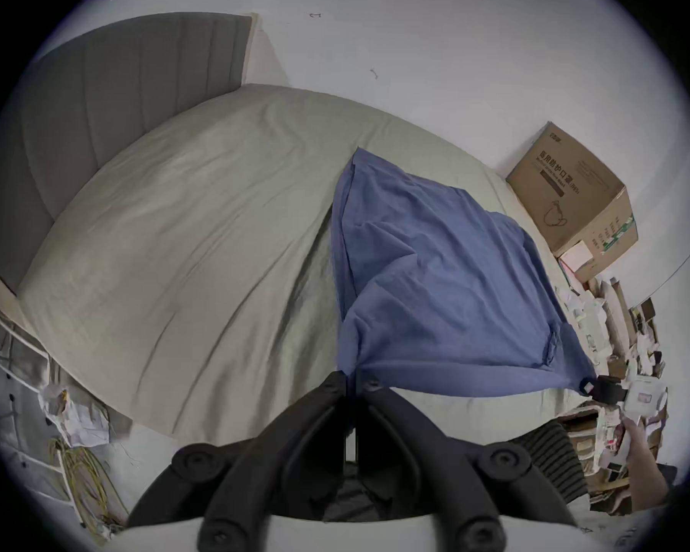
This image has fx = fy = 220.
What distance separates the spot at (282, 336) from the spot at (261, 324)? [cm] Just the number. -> 2.4
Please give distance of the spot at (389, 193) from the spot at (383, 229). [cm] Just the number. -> 11.1
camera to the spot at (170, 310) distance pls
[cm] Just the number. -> 17.4
